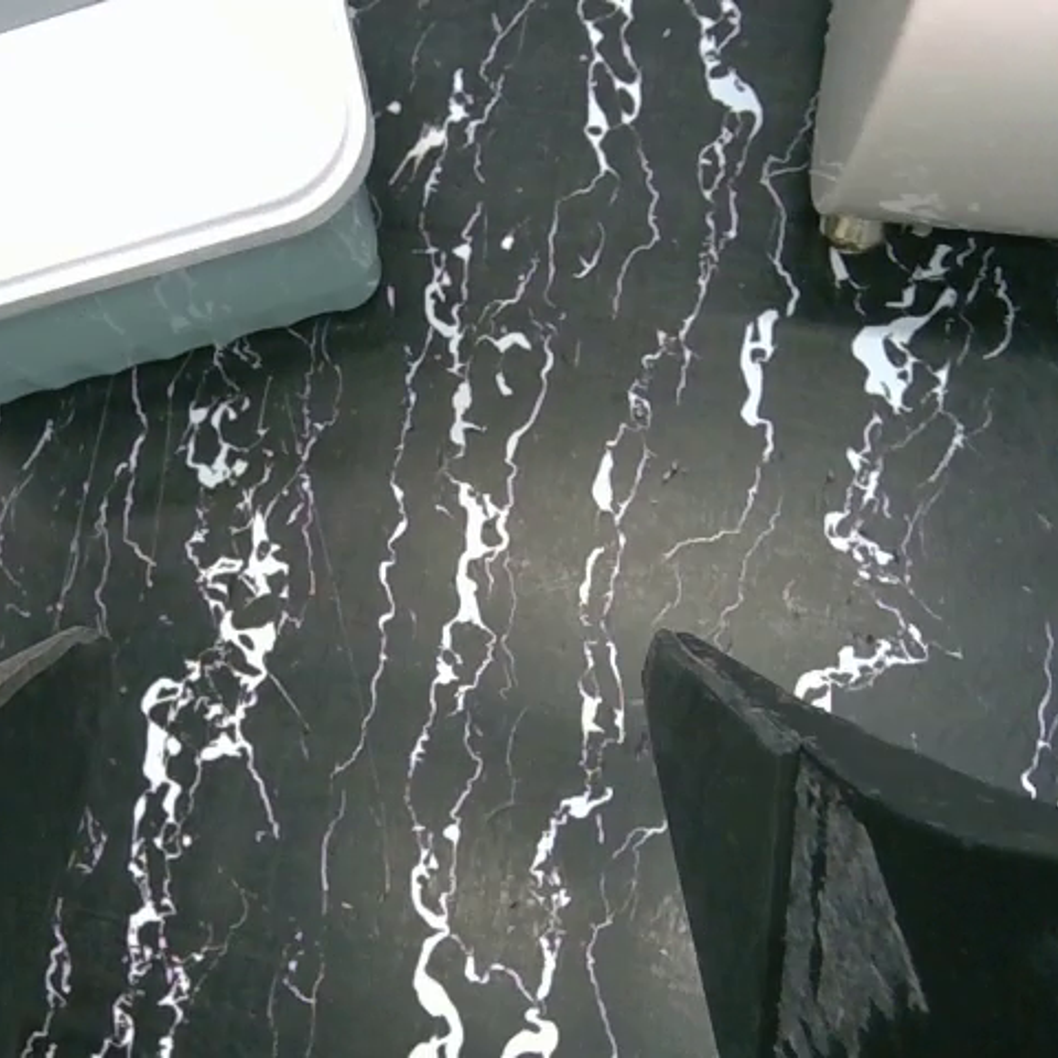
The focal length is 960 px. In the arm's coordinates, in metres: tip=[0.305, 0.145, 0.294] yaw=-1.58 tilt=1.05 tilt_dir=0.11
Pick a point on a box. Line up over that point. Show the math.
Box: at (38, 188)
Spot straight below the gripper: (528, 679)
Gap right in the image ≈ -0.142 m
Gap up in the image ≈ 0.159 m
Image right, in the arm's axes = (cos(yaw), sin(yaw)) = (cos(-1.58), sin(-1.58)) = (-0.009, -1.000)
Image up, in the arm's axes = (-sin(yaw), cos(yaw)) = (1.000, -0.009)
Move = gap right × image right + gap up × image up = -0.142 × (-0.009, -1.000) + 0.159 × (1.000, -0.009) = (0.160, 0.141) m
Target = tip + move = (0.305, 0.145) + (0.160, 0.141) = (0.465, 0.286) m
Distance to move = √(0.160² + 0.141²) = 0.213 m
Lined up already (within 0.02 m)? 0.213 ≥ 0.02, so no
